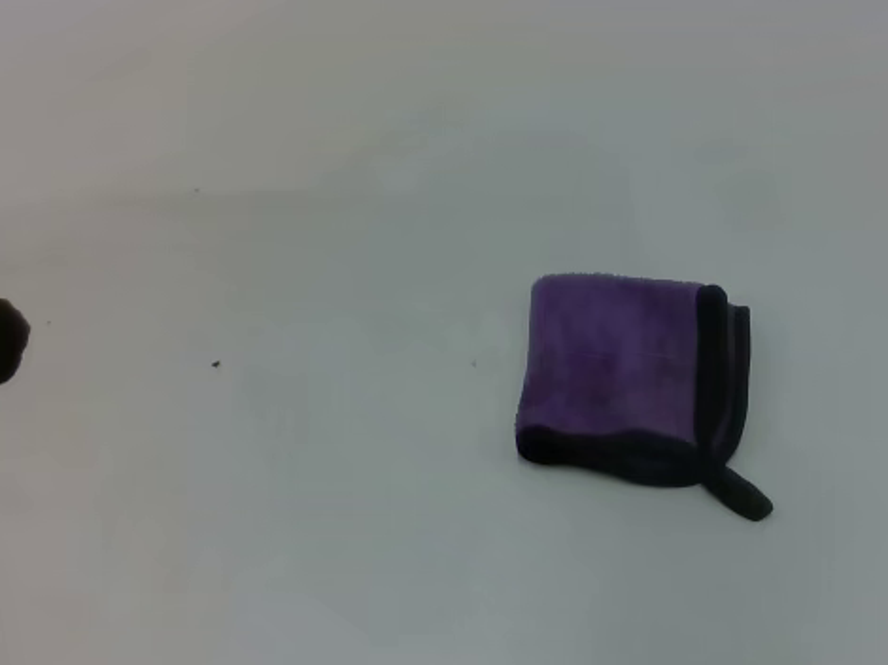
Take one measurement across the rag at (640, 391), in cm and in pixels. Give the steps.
Real size ≈ 11.2 cm
Opposite edges: (524, 378), (748, 404)
Size in the image = √((748 − 524)² + (404 − 378)²) = 226 px
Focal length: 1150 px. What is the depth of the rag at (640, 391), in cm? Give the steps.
Depth = focal length × real size ÷ size in the image = 1150 × 11.2 ÷ 226 = 57.0 cm
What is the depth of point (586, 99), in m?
0.705
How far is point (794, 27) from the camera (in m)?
0.743
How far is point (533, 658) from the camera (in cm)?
50.6
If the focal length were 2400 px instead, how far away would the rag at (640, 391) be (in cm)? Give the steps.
Depth = focal length × real size ÷ size in the image = 2400 × 11.2 ÷ 226 = 118.9 cm
